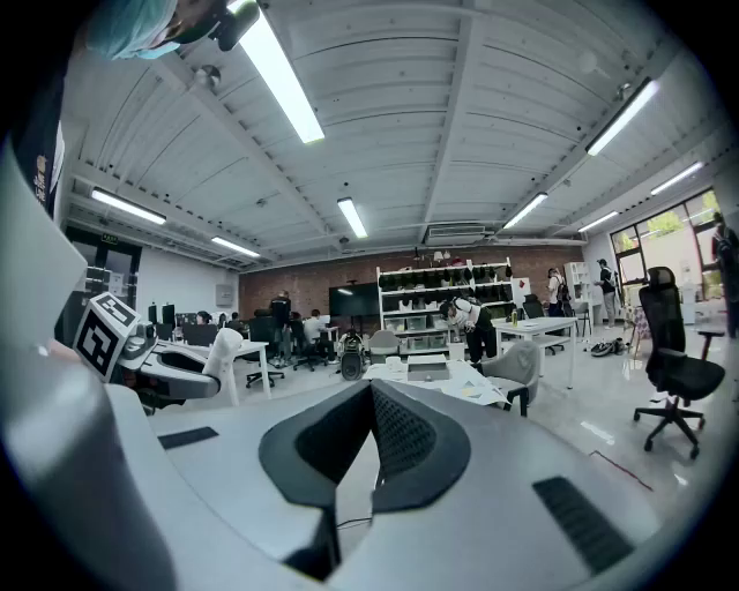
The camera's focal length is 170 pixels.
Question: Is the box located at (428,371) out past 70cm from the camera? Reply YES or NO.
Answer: YES

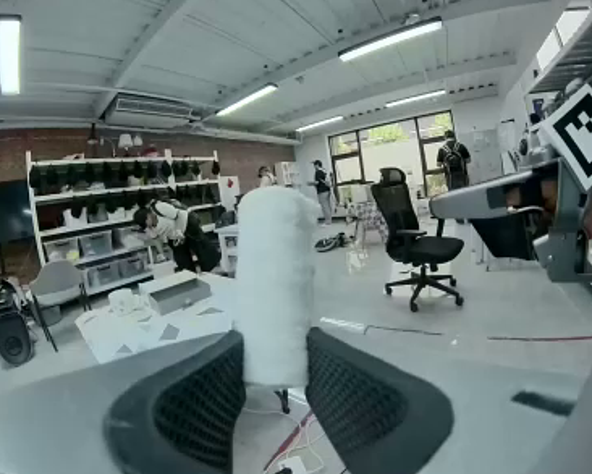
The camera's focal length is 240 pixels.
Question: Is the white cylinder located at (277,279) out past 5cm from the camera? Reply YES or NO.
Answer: YES

